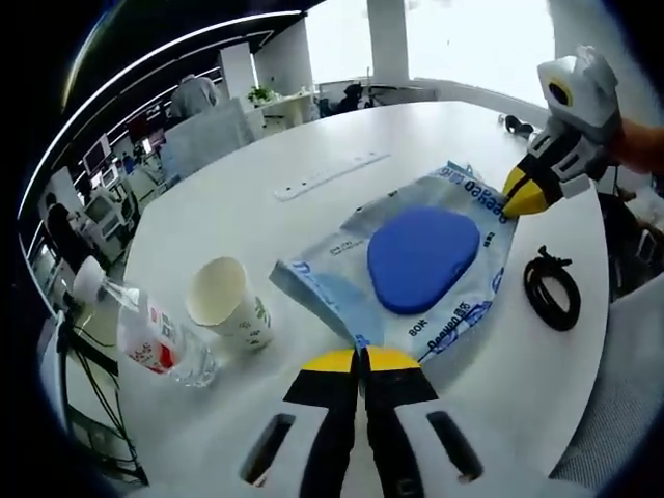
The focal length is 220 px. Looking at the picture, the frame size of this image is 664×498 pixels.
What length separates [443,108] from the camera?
1.022 meters

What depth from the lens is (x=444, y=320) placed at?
5.10 inches

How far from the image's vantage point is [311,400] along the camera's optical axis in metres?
0.065

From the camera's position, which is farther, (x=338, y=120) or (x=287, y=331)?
(x=338, y=120)

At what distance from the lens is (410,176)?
413 mm

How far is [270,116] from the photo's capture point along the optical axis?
4.222 m

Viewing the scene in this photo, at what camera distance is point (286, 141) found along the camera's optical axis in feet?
2.260

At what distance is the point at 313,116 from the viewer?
2.161 m

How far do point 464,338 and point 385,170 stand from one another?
363mm

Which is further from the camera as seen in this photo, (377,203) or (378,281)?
(377,203)

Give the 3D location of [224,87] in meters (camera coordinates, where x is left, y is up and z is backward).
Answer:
(3.092, 4.014, -3.406)

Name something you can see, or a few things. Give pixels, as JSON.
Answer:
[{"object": "plastic water bottle", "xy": [156, 336]}]

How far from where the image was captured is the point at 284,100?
2.557 metres

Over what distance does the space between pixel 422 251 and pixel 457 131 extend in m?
0.748

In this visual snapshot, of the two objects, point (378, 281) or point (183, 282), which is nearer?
point (378, 281)

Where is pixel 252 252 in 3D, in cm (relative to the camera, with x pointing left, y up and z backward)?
(15.2, 0.4, -30.7)

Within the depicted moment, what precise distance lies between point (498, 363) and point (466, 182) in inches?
7.37

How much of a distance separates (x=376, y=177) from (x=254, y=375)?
1.282 feet
